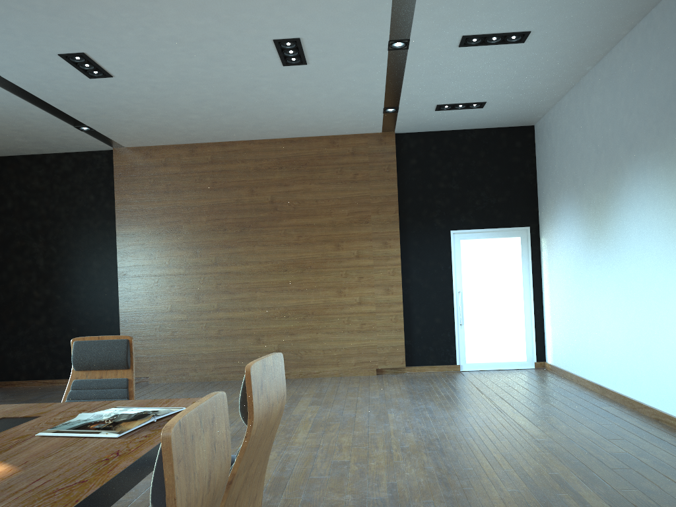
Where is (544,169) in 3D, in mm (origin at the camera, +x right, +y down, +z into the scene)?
(3017, -1621, 8526)

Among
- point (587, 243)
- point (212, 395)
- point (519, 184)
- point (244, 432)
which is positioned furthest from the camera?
point (519, 184)

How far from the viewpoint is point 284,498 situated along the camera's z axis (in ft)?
12.5

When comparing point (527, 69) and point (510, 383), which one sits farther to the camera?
point (510, 383)

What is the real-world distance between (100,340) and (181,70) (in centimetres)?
364

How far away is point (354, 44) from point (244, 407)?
4679 millimetres

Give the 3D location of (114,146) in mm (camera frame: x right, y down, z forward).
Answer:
(-3479, -2091, 9105)

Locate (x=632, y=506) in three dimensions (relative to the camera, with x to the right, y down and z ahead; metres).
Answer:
(1.73, 1.32, 3.43)

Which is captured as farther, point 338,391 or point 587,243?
point 338,391

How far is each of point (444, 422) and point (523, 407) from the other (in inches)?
42.2

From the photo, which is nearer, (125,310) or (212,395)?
(212,395)

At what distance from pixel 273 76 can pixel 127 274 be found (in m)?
4.34

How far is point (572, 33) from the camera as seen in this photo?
566cm

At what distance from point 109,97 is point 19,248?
12.6 ft

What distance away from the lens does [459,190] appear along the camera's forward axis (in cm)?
900

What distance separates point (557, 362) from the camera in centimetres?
835

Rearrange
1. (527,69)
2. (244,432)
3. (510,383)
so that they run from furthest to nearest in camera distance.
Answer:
(510,383) → (527,69) → (244,432)

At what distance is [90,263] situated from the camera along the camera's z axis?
30.5ft

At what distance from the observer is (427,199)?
29.6ft

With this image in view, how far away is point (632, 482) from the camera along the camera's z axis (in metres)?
3.83

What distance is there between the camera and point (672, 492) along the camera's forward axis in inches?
143

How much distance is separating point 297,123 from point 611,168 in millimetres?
4172

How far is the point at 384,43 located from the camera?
5.69m
